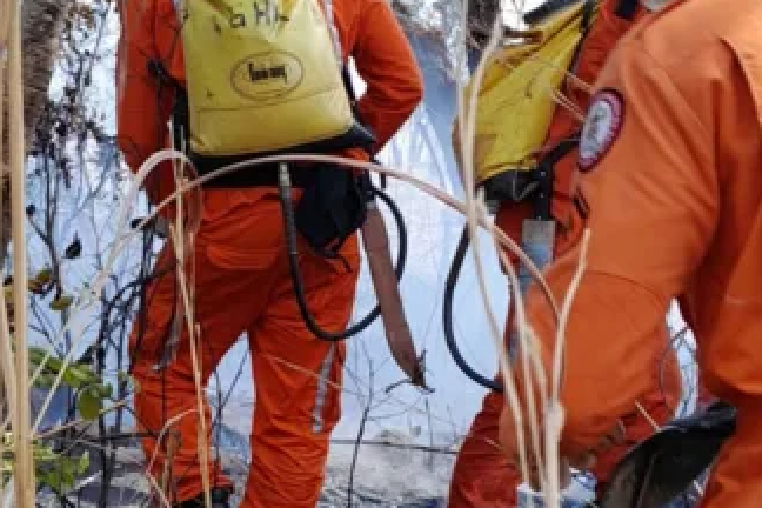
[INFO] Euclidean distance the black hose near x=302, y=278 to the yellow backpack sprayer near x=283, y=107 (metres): 0.4
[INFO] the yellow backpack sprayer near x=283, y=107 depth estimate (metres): 3.5
